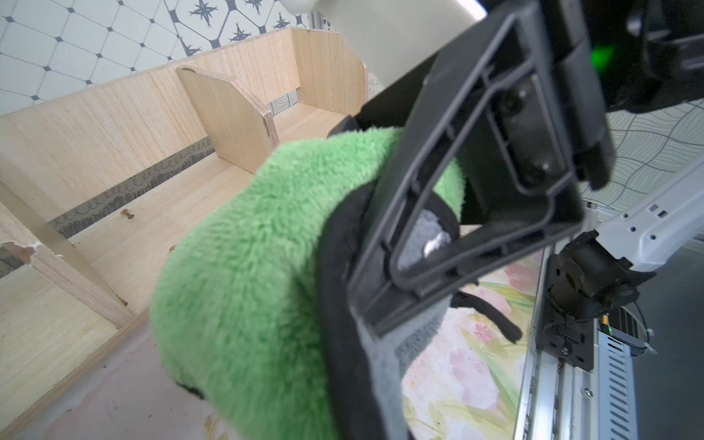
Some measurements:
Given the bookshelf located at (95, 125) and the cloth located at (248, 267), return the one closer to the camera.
the cloth

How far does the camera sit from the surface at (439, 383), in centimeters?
37.1 cm

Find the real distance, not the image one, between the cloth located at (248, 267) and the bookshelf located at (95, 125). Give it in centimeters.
31.7 cm

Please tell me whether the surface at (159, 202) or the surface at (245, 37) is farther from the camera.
the surface at (245, 37)

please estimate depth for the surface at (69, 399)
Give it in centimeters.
38.5 cm

